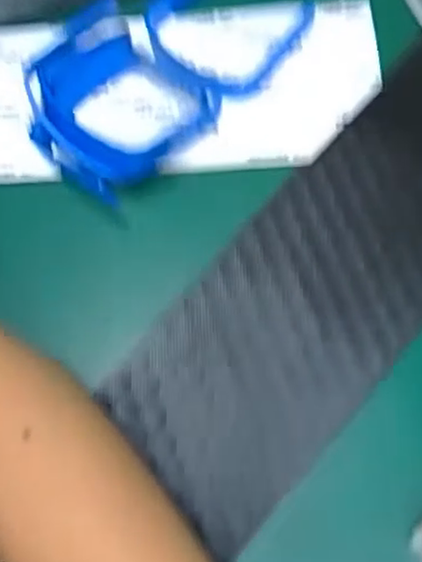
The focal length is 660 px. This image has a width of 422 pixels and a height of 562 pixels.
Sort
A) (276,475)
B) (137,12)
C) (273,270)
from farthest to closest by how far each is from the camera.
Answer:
(137,12)
(273,270)
(276,475)

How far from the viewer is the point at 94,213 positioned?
356mm

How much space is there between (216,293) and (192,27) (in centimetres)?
16.9

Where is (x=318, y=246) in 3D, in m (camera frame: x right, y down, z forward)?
(0.055, -0.018, 0.336)

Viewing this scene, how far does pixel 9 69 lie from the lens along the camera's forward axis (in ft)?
1.269

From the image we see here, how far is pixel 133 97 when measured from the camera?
370 mm

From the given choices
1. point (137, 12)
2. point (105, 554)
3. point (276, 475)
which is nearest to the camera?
point (105, 554)

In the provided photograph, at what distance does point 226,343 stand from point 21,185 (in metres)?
0.145

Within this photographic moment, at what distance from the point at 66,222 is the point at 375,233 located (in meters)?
0.164

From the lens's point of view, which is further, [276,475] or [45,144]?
[45,144]

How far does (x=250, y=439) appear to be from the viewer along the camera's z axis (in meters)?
0.305

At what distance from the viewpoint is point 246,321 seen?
32.3 centimetres

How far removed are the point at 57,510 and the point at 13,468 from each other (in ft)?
0.078

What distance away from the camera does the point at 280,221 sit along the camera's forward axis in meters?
0.339

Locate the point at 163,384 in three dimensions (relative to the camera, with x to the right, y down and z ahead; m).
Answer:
(-0.022, 0.050, 0.315)

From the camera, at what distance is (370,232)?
33.9 centimetres

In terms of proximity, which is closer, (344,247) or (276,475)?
(276,475)

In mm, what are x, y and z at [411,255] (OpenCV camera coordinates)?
(102, -13, 333)

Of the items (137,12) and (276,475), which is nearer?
(276,475)

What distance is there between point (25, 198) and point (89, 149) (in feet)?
0.145

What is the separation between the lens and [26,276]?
354 mm

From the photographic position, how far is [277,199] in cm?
34.4

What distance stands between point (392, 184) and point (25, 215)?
0.644 feet
